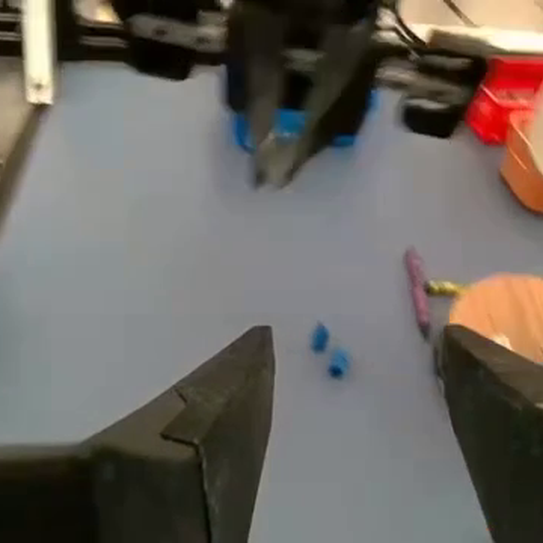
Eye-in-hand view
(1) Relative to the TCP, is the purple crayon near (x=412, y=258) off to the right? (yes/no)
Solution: Yes.
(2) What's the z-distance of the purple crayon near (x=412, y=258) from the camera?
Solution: The z-distance from the camera to the purple crayon near (x=412, y=258) is 413 millimetres.
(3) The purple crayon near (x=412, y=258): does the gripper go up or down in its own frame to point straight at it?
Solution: In the gripper frame, the vertical direction toward the purple crayon near (x=412, y=258) is down.
